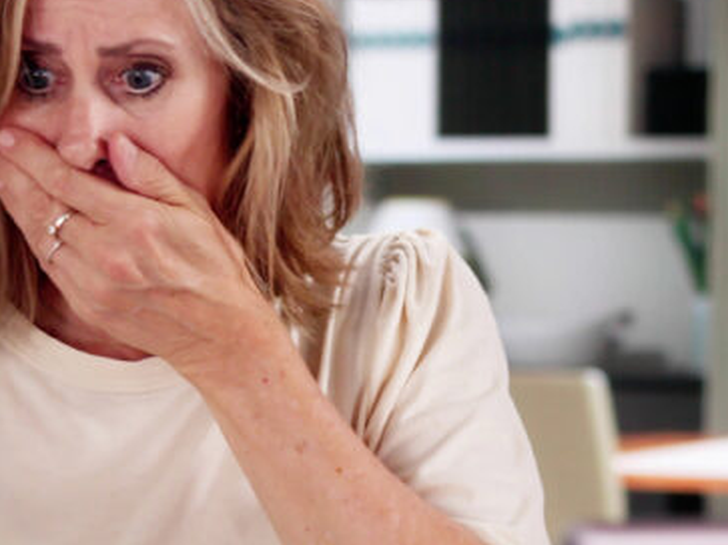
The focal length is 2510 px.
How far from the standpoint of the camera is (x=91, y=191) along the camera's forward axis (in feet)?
4.42

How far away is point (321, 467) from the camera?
131 cm

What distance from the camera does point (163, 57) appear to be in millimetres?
1417

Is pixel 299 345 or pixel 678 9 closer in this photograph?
pixel 299 345

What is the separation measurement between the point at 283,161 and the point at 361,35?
436cm

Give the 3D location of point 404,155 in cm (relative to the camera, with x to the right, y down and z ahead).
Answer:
(9, -27, 574)

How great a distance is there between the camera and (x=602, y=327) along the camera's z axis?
5.73 meters

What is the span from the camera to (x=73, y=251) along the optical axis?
134cm

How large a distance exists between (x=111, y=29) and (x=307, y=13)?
119 millimetres

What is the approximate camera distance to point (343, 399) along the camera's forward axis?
1.51 metres

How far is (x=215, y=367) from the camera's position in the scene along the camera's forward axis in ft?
4.33

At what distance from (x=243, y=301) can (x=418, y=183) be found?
4.82 metres

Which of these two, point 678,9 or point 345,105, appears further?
point 678,9

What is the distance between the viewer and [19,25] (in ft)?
4.59

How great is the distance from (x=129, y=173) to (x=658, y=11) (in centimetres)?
448

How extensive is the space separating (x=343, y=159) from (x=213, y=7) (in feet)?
0.54

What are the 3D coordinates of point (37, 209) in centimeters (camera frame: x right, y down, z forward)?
(-18, -3, 137)

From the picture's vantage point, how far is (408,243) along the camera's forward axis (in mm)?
1561

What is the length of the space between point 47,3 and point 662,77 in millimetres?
4414

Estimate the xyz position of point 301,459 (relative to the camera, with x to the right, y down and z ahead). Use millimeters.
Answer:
(-32, 98, 1314)
